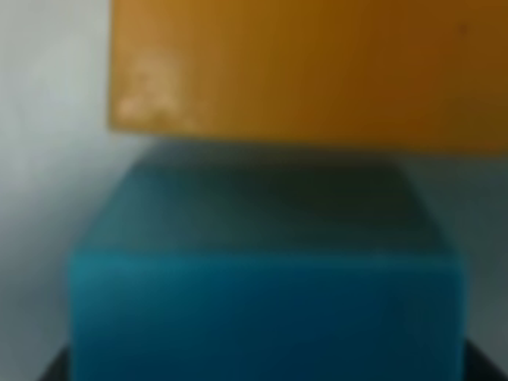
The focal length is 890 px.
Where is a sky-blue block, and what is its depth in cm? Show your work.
Pixel: (267, 315)
Edge pixels: (72, 337), (463, 337)
Apparent span = 463 - 72 = 391 px
Actual span: about 4.2 cm
Distance from the camera = focal length * actual span / apparent span = 890 * 4.2 / 391 = 9.6 cm
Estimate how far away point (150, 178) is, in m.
0.122
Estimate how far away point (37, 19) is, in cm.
12.4
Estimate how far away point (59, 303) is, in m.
0.133
